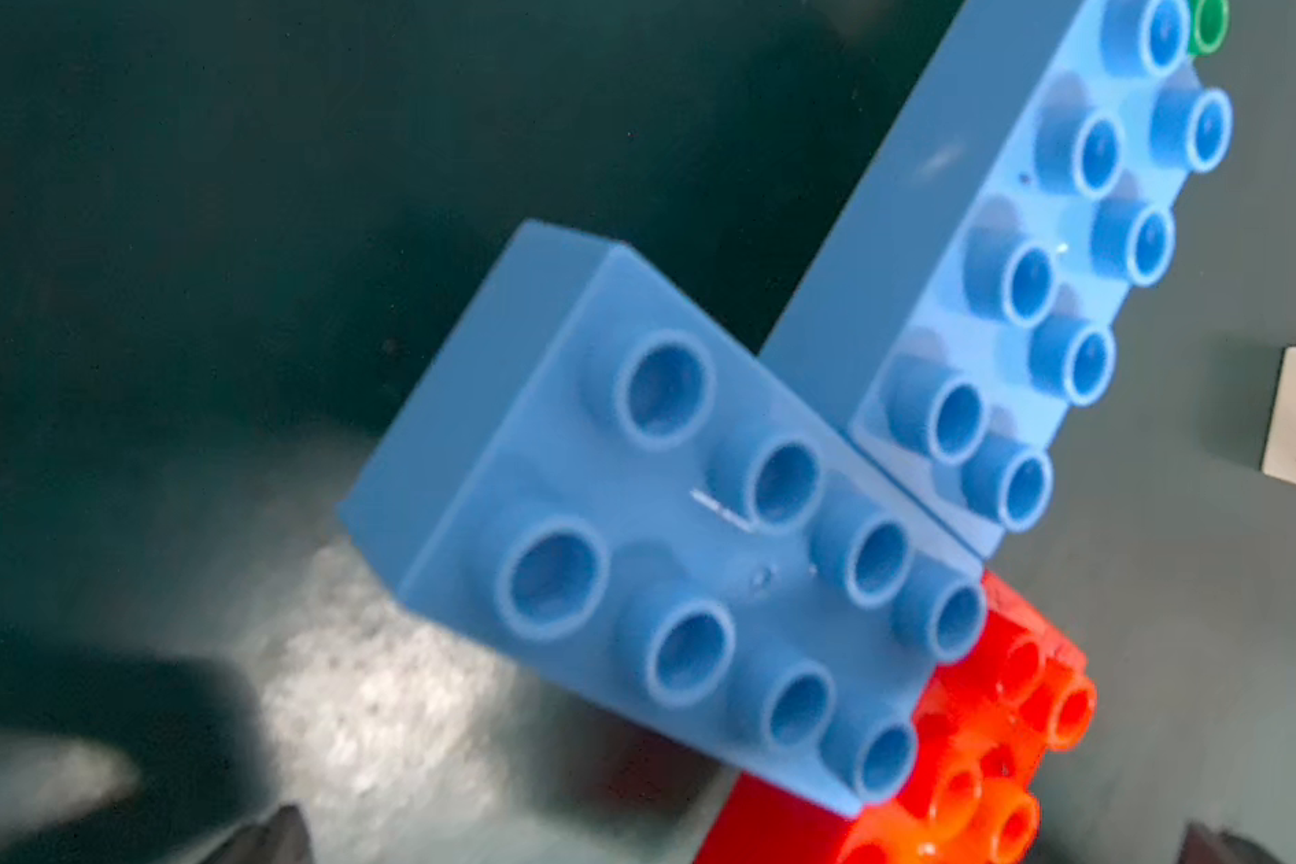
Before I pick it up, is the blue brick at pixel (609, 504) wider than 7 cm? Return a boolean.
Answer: false
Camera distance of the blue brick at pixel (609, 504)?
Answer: I'd say 7.4 cm.
